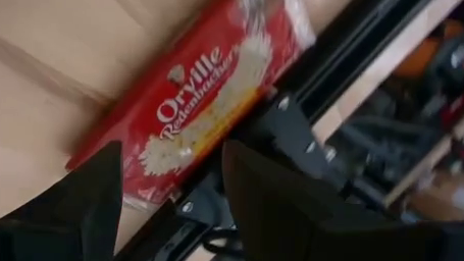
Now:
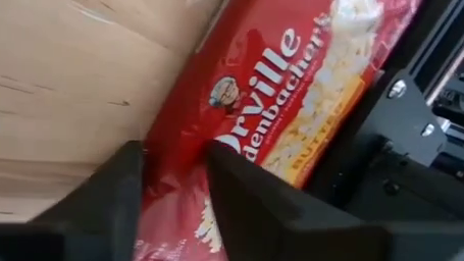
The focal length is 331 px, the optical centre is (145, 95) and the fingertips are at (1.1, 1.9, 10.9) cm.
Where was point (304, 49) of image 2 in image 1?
[223, 61]
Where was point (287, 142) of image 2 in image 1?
[204, 117]
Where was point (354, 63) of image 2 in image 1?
[252, 79]
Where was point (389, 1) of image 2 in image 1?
[278, 48]
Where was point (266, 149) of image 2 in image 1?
[192, 117]
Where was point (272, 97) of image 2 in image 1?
[201, 84]
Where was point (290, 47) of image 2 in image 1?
[215, 57]
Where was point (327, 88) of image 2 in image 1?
[234, 89]
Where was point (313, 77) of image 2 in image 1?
[226, 80]
